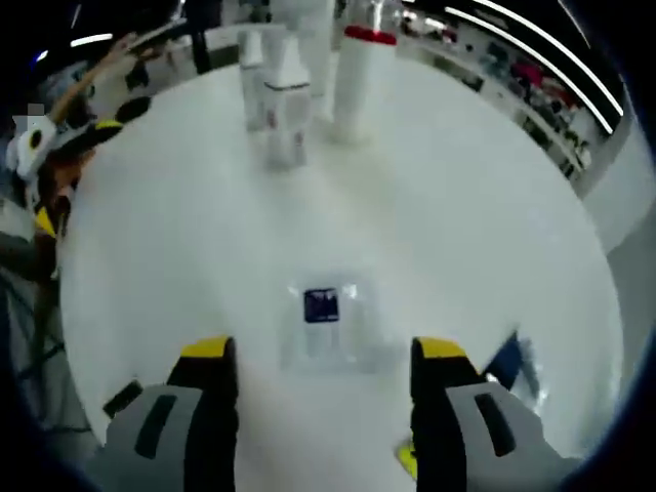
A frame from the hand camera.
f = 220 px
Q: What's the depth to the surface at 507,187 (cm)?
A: 25.4cm
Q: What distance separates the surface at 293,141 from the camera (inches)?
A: 6.4in
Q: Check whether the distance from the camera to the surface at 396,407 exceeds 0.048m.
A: yes
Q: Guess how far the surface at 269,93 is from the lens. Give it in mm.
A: 124mm
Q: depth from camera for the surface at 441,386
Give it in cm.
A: 6.0cm
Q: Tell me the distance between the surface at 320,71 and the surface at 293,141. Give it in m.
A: 0.110m
